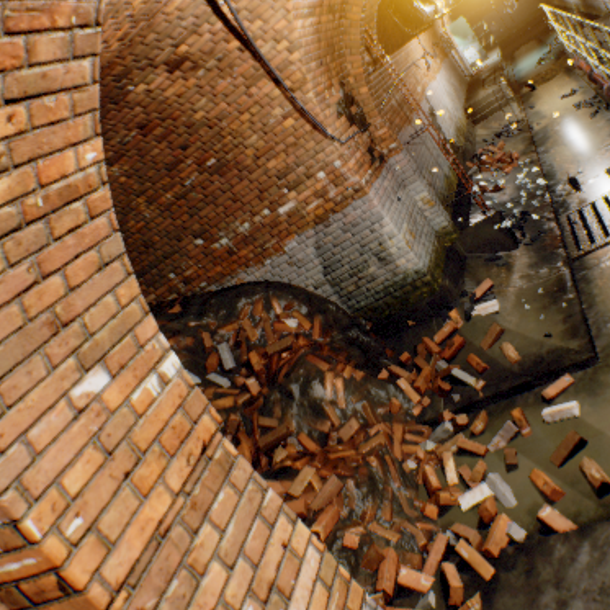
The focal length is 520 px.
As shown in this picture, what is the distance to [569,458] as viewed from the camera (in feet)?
14.1

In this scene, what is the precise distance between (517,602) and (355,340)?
12.0 ft

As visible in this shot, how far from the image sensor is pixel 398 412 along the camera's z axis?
5.96 metres

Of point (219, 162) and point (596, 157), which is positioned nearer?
point (219, 162)

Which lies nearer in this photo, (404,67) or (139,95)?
(139,95)

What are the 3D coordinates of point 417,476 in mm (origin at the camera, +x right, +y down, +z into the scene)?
(1137, 1631, 5360)

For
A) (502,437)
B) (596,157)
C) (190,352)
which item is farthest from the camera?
(596,157)

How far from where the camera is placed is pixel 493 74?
52.8ft

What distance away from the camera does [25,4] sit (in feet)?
3.88

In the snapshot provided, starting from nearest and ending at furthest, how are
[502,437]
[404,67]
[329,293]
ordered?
[502,437], [329,293], [404,67]

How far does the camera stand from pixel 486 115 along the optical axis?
13.7 meters

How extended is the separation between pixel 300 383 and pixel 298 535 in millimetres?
3677

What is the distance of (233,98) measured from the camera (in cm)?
549

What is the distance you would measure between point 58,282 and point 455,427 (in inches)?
183

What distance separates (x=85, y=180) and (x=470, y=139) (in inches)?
493

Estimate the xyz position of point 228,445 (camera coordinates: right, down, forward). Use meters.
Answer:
(-0.28, 0.52, 2.18)

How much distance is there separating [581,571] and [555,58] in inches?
725

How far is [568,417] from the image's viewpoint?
4.61 metres

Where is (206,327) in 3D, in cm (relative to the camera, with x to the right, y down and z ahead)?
(-119, 23, 688)

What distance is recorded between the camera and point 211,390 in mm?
6278

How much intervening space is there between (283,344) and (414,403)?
5.75 ft

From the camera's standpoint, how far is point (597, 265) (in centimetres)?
595

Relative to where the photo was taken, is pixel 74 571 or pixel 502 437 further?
pixel 502 437
